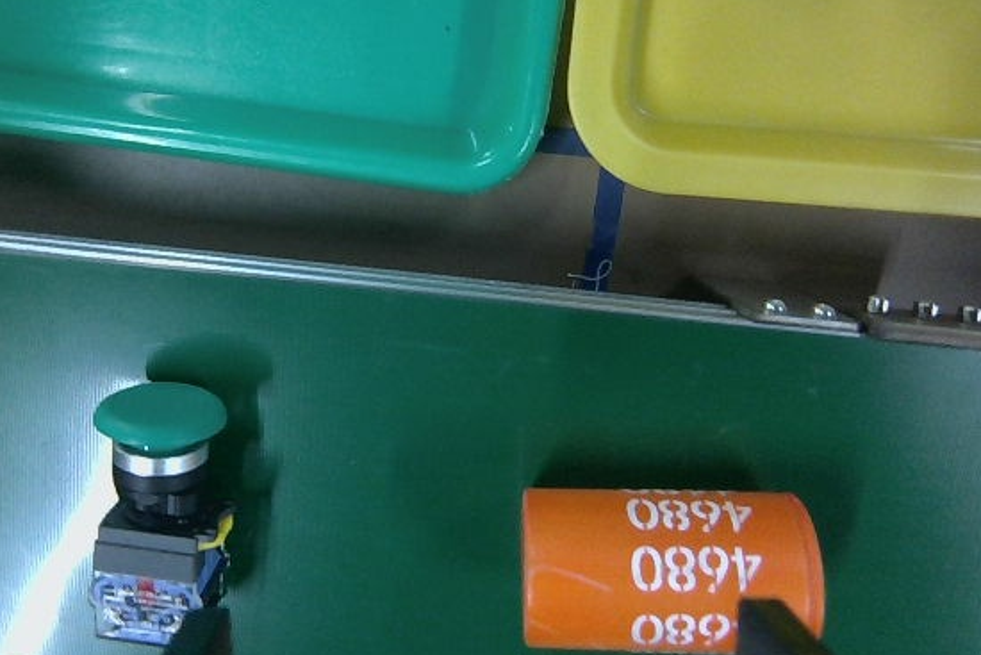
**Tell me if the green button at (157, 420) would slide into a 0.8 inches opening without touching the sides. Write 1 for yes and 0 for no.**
0

